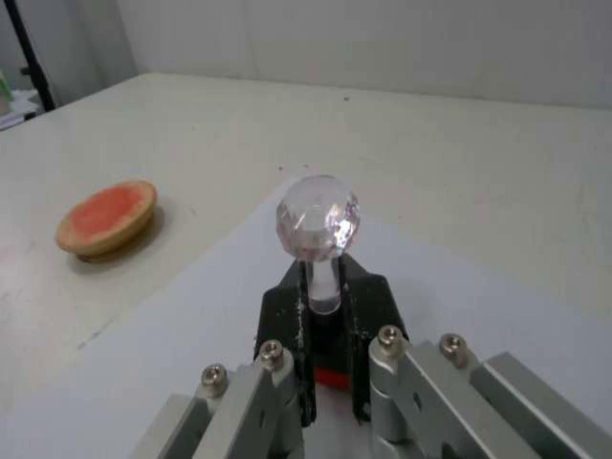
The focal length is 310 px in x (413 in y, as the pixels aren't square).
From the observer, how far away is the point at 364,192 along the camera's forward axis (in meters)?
0.242

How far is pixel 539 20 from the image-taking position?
26.2 centimetres

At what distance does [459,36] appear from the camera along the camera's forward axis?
11.74 inches

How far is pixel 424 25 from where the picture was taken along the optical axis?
0.313 m

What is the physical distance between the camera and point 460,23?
29.4cm

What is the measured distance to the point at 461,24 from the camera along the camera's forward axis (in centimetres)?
29.4

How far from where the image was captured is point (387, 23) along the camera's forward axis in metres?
0.332

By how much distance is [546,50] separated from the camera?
0.877 feet
